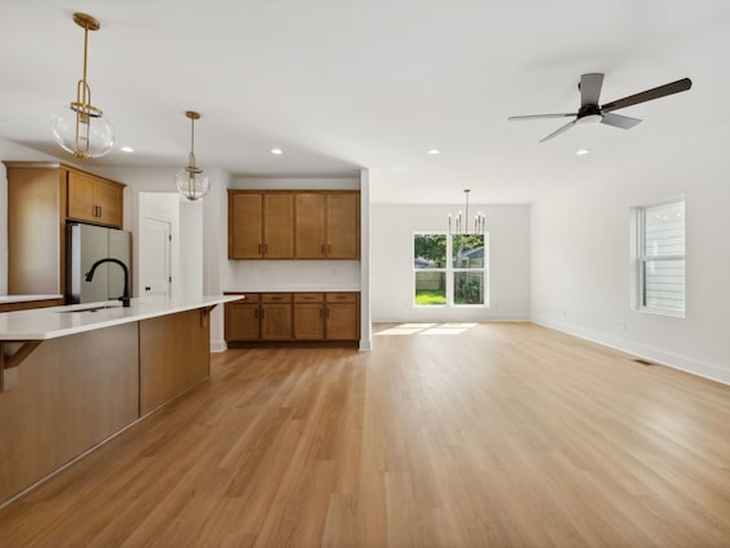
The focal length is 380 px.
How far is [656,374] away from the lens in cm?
405

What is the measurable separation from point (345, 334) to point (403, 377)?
1.81 metres

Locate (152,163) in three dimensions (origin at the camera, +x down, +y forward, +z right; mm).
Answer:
(-1529, 5456, -2944)

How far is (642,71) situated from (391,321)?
645 cm

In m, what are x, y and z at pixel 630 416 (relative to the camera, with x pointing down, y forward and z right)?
(1.10, 2.89, 2.06)

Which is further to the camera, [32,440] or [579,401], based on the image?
[579,401]

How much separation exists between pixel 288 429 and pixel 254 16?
268 cm

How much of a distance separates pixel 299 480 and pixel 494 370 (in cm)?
291

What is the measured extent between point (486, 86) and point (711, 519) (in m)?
2.99

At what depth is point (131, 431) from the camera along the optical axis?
2.80m

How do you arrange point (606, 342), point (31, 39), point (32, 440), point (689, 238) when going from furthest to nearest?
point (606, 342) > point (689, 238) > point (31, 39) > point (32, 440)

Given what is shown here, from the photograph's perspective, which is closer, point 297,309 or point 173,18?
point 173,18

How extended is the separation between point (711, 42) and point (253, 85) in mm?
3209

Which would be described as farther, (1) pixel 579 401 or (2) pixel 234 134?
(2) pixel 234 134

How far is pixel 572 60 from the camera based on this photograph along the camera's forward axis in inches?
103

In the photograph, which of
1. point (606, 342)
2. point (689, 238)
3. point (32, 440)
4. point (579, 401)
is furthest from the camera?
point (606, 342)

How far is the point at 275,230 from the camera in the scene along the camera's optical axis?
19.6ft

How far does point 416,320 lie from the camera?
335 inches

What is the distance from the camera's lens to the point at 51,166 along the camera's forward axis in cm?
454

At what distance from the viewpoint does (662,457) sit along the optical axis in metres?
2.23

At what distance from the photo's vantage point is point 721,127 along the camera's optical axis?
368 centimetres

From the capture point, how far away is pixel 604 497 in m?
1.85

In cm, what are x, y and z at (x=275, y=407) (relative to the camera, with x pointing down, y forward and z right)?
(112, 325, -75)
